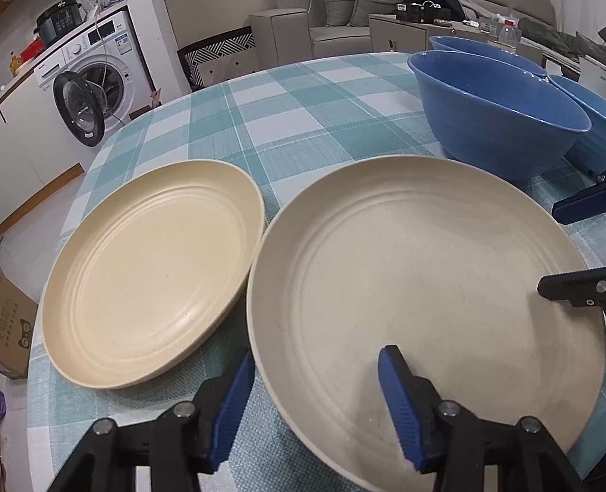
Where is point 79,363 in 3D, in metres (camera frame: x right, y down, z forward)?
(-0.150, 0.072, 0.139)

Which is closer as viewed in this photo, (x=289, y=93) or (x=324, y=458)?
(x=324, y=458)

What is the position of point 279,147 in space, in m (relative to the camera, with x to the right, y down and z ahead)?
(-0.024, -0.099, 0.279)

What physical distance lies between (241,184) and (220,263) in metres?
0.062

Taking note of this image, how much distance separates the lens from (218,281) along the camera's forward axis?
0.571 feet

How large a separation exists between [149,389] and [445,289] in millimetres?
180

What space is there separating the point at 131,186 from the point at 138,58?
4.854 ft

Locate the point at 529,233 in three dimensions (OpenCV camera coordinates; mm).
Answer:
(152, -13, 153)

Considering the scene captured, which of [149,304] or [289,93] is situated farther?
[289,93]

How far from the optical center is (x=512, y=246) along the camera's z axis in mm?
156

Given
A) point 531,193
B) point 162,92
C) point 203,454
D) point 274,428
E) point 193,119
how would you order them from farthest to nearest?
1. point 162,92
2. point 193,119
3. point 531,193
4. point 274,428
5. point 203,454

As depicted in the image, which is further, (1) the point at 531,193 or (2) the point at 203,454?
(1) the point at 531,193

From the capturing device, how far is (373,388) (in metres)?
0.118

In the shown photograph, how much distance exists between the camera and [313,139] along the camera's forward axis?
28.1cm

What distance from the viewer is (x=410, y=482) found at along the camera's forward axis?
2.86 inches

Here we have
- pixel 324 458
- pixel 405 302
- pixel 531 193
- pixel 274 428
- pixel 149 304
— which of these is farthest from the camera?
pixel 531 193

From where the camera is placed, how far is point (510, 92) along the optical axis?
0.217 metres

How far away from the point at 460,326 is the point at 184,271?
0.572ft

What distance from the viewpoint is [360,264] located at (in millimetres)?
162

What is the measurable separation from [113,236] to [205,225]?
0.316 ft

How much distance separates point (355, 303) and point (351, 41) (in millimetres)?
1509

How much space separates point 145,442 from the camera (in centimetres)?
6.0

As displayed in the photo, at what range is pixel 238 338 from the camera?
0.502 feet
